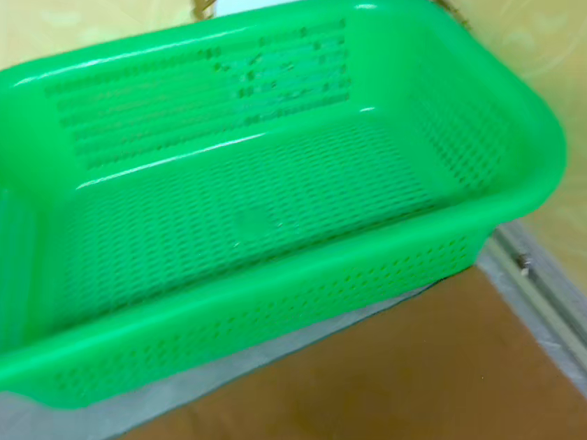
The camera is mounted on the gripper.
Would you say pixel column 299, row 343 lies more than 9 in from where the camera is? yep
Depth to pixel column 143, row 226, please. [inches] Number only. 15.4
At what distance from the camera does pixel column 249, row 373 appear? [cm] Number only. 29.6
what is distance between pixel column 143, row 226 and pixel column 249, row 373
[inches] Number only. 6.2
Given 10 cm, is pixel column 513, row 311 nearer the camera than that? nope
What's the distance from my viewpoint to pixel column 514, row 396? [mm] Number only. 267
